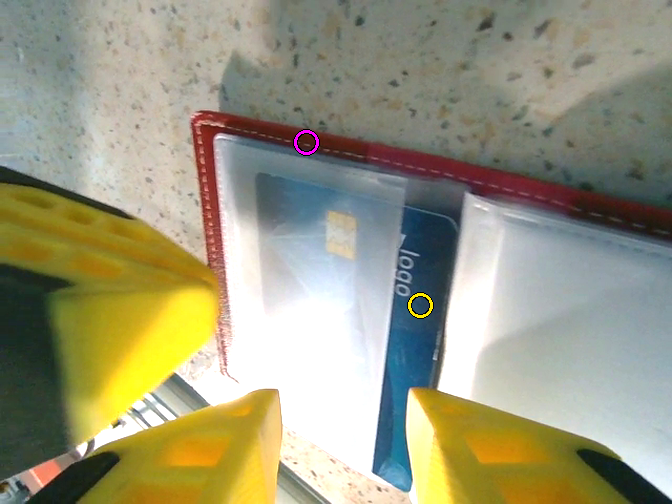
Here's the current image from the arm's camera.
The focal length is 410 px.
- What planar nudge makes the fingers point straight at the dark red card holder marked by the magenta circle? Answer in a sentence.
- To point right at the dark red card holder marked by the magenta circle, I need to shift 0.9 centimeters left and 5.3 centimeters up.
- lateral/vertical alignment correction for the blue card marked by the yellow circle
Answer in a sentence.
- Aligning the claw with the blue card marked by the yellow circle in the tool frame takes 1.7 centimeters right and 2.2 centimeters up.
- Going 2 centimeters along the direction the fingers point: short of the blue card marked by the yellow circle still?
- no
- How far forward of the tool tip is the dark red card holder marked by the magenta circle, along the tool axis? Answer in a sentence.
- To be level with the dark red card holder marked by the magenta circle, the gripper must still advance 3.3 centimeters.
